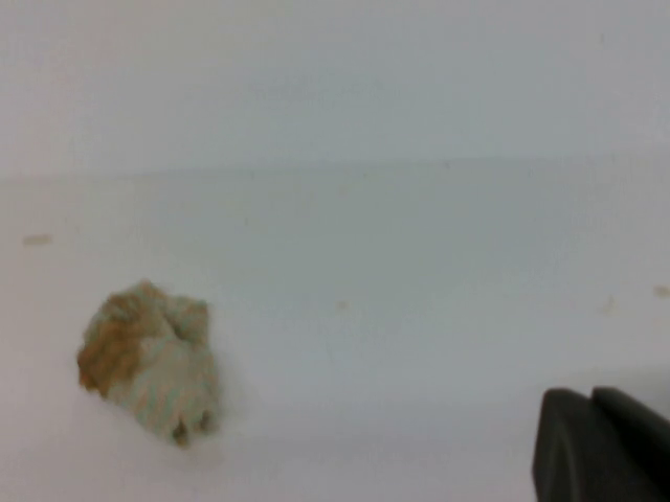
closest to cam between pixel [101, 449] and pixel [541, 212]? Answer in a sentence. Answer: The closer one is pixel [101, 449].
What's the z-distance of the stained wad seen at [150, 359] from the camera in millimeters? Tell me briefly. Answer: 376 mm, roughly.
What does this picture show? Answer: A crumpled, mottled greenish and orange-brown wad lies on a pale surface, with a dark gripper partly visible at the lower right.
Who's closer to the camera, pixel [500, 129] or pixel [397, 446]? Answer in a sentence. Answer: That would be pixel [397, 446].
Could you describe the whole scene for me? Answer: The view is a slightly blurry look at a pale, mostly bare surface with a few small brownish marks on it. A crumpled wad that looks like cloth sits toward the lower left, and dark gripper fingers poke in at the lower right corner. A faint horizontal line crosses the upper part of the view.
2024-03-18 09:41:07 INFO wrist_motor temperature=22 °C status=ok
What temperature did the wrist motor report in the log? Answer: 22 °C
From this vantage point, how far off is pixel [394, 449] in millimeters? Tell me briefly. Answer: Close to 359 mm.
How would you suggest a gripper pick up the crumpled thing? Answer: Pinch a raised fold gently
